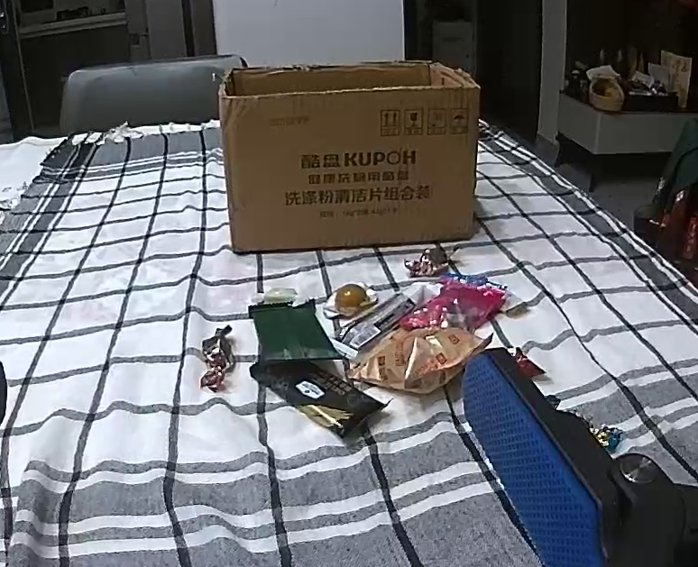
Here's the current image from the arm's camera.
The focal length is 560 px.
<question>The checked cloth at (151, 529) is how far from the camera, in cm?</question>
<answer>Roughly 26.3 centimeters from the viewpoint.</answer>
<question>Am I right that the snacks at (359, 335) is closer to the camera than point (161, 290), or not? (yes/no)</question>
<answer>yes</answer>
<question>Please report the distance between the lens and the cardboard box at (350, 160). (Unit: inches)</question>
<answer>It's 18.9 inches away.</answer>
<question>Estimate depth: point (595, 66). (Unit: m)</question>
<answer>Depth: 2.522 meters.</answer>
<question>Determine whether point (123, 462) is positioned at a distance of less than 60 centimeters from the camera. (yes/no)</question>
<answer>yes</answer>
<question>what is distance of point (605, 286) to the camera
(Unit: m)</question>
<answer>Roughly 0.470 meters.</answer>
